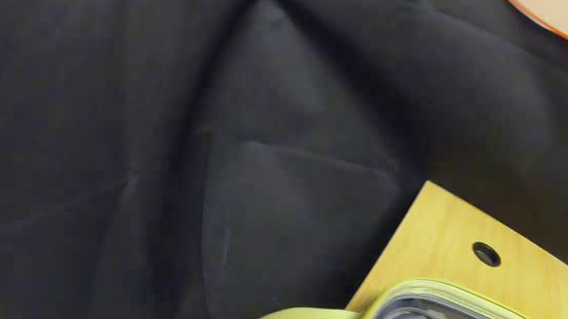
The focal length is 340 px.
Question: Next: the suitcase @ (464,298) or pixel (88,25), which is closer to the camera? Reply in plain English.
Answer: The suitcase @ (464,298) is the nearer one.

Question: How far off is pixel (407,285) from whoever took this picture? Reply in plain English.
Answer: I'd say 25.0 cm.

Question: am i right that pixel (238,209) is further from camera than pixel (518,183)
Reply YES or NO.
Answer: YES

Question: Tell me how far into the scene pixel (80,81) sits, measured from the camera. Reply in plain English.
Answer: Its depth is about 38.6 cm.

